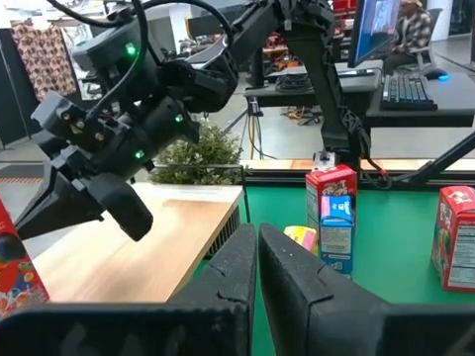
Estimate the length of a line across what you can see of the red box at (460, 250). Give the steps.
Real size: about 13.8 cm
Edge pixels: (455, 290), (470, 187)
Size in pixels = sqrt((470 - 455)^2 + (290 - 187)^2) = 104 px
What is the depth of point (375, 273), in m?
0.480
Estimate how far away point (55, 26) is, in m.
5.157
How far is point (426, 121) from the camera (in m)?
0.988
